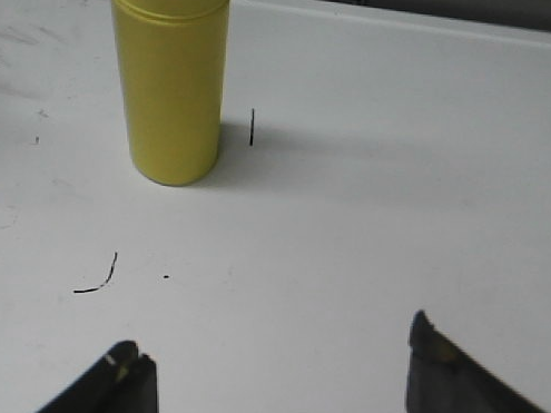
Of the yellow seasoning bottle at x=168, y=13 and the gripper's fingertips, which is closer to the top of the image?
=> the yellow seasoning bottle at x=168, y=13
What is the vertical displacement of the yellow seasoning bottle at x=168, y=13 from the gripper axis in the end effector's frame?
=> 74 millimetres up
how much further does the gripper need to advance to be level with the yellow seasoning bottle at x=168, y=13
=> approx. 191 millimetres
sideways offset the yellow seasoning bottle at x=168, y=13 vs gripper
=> 53 millimetres to the left
